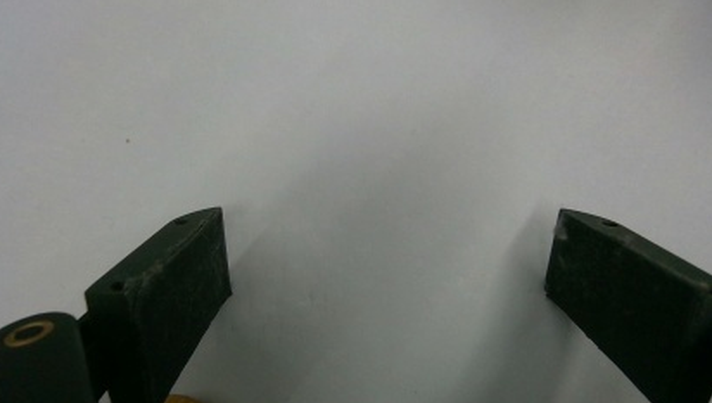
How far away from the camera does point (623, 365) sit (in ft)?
0.233

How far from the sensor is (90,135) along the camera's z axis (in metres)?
0.119

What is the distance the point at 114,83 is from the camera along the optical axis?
0.128 m

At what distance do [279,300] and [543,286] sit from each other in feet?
0.230

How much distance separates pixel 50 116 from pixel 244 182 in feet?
0.236

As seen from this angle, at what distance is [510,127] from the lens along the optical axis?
0.119m

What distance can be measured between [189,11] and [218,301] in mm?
114

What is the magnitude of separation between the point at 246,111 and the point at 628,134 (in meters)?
0.122

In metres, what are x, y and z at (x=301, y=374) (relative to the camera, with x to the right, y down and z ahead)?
(-0.013, 0.042, 0.091)

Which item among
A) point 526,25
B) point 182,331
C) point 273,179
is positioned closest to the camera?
point 182,331

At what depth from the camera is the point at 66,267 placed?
0.335 ft

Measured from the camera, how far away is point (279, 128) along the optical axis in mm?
120

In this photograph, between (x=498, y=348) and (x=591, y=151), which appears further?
(x=591, y=151)

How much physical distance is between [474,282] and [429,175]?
0.110 ft

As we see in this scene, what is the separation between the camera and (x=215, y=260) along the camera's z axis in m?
0.082

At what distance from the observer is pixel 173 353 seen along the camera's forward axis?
2.53 inches

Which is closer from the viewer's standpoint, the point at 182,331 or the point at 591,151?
the point at 182,331

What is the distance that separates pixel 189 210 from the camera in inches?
4.29

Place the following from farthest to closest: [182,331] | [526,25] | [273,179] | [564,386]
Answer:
[526,25] → [273,179] → [564,386] → [182,331]

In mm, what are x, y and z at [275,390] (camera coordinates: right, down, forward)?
(-19, 45, 90)

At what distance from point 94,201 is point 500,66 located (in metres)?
0.137

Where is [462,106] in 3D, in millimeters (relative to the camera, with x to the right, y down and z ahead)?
(35, -31, 123)

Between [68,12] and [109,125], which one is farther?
[68,12]
